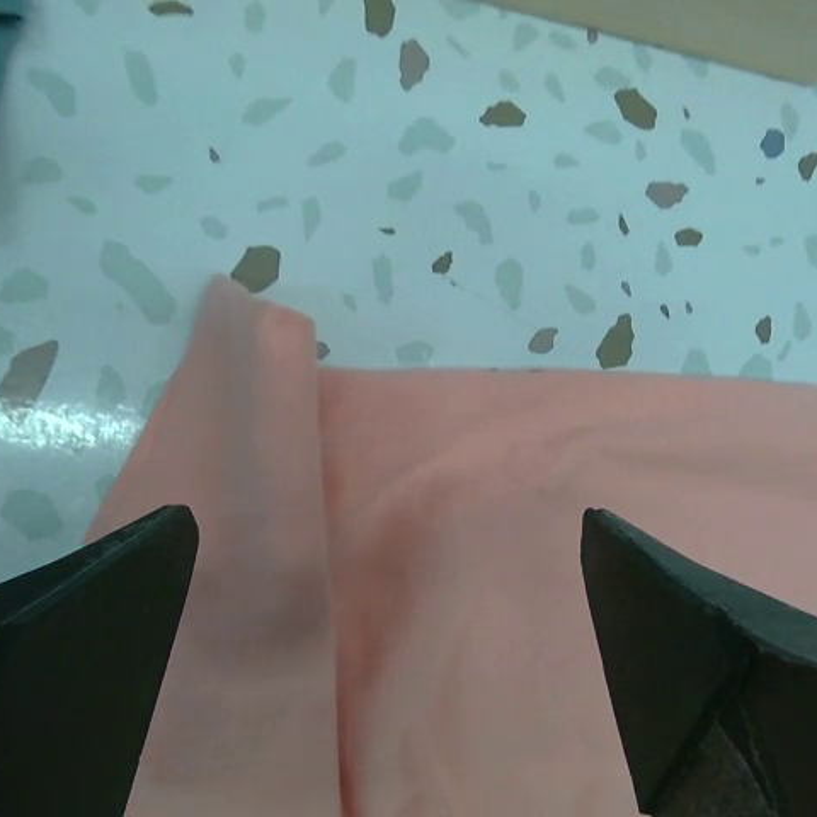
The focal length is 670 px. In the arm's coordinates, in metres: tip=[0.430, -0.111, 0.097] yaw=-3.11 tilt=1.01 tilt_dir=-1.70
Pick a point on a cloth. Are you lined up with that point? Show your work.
Cloth: at (387, 656)
Going straight down, the gripper lands at: (336, 520)
Error right in the picture ≈ 0.019 m
Error up in the picture ≈ -0.046 m
Picture right, in the arm's axes = (cos(yaw), sin(yaw)) = (cos(-3.11), sin(-3.11)) = (-1.000, -0.032)
Picture up, in the arm's axes = (-sin(yaw), cos(yaw)) = (0.032, -1.000)
Move = error right × picture right + error up × picture up = 0.019 × (-1.000, -0.032) + (-0.046) × (0.032, -1.000) = (-0.020, 0.045) m
Target = tip + move = (0.430, -0.111) + (-0.020, 0.045) = (0.410, -0.066) m
Distance to move = √((-0.020)² + 0.045²) = 0.049 m
Lined up (within 0.02 m)? 0.049 ≥ 0.02, so no
